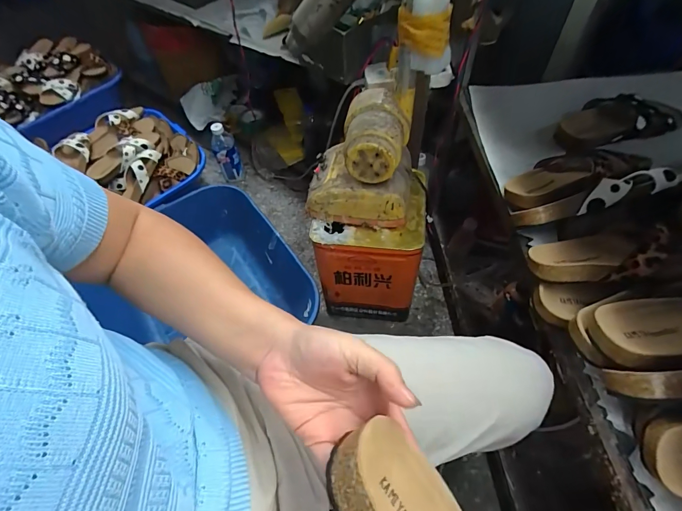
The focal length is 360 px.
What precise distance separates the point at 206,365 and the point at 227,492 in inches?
5.28

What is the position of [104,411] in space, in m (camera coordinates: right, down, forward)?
(-0.115, 0.076, 0.174)

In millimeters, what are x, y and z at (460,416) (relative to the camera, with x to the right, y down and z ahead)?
(128, 172, 379)

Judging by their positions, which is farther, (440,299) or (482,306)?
(440,299)

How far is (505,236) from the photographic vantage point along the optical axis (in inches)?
33.90

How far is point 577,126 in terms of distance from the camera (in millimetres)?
647

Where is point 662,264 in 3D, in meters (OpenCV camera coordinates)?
(0.367, 0.010, 0.406)

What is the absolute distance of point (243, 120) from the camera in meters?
1.420

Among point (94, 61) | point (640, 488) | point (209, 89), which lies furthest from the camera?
point (94, 61)

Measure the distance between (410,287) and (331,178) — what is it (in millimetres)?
318

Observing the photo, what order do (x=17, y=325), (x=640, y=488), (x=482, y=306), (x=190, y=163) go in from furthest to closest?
(x=190, y=163) → (x=482, y=306) → (x=640, y=488) → (x=17, y=325)

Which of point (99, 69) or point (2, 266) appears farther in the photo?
point (99, 69)

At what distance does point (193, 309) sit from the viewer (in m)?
0.306

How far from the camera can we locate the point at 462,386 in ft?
1.270

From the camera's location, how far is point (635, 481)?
37.1 cm

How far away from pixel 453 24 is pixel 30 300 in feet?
2.471

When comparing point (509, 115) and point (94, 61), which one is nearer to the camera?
point (509, 115)

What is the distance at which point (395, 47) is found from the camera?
0.720 m

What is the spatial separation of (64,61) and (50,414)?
2.197 metres

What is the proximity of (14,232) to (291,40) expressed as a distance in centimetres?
55.3

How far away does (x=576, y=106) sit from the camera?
77.5 centimetres

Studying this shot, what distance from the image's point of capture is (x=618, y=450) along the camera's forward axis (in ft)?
1.274

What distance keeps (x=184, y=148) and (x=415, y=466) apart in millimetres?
1324
